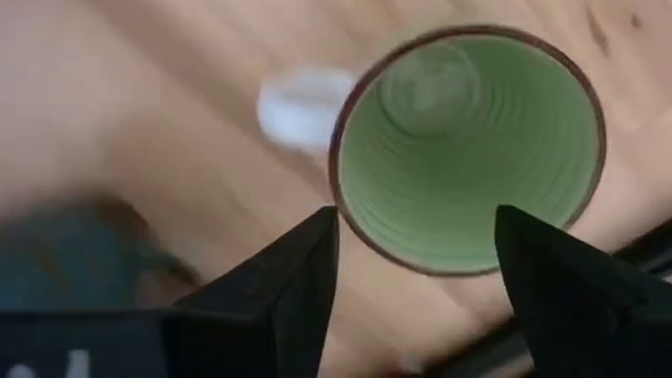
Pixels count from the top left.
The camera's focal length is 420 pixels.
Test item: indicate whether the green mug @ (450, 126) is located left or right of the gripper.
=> Should be right.
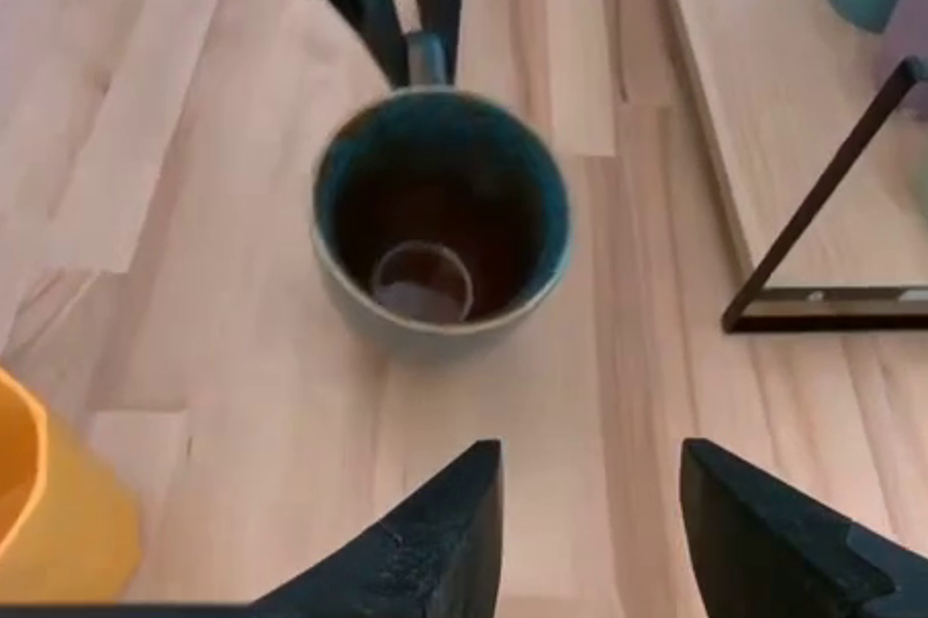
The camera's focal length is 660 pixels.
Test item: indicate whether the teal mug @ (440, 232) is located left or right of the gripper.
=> Should be left.
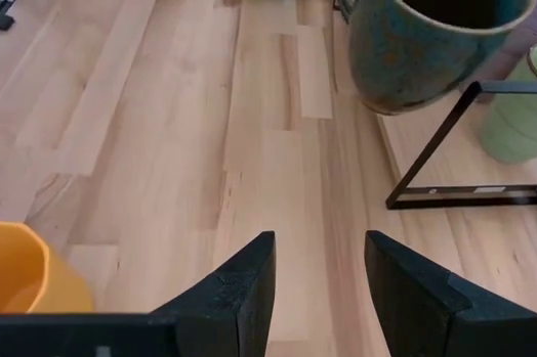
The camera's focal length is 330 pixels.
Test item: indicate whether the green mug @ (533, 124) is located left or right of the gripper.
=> Should be right.
